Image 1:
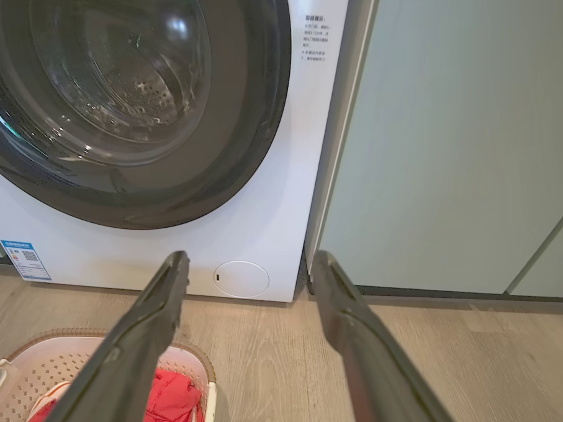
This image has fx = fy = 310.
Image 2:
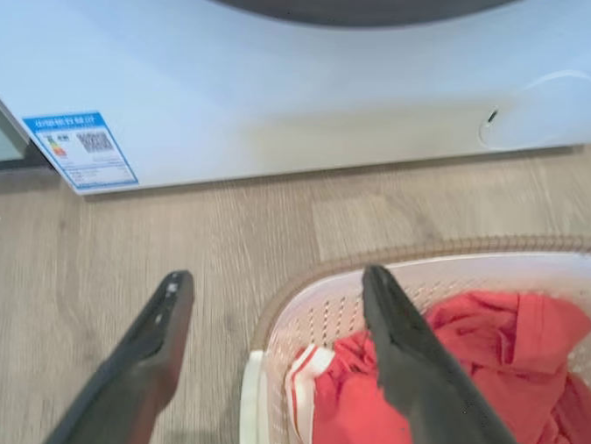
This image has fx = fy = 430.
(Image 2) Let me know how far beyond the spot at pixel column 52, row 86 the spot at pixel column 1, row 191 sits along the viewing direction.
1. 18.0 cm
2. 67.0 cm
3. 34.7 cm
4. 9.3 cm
1
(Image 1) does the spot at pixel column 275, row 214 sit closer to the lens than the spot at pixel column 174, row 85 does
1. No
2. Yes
1
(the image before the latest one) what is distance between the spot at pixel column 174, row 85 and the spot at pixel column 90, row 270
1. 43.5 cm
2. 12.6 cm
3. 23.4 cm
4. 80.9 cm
1
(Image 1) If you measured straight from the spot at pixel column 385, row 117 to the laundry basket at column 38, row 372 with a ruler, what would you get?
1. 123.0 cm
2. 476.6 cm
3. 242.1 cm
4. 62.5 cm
4
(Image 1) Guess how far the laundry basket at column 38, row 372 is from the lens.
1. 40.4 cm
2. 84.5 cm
1
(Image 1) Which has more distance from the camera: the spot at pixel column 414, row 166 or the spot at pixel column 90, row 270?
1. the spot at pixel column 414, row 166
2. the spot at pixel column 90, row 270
2
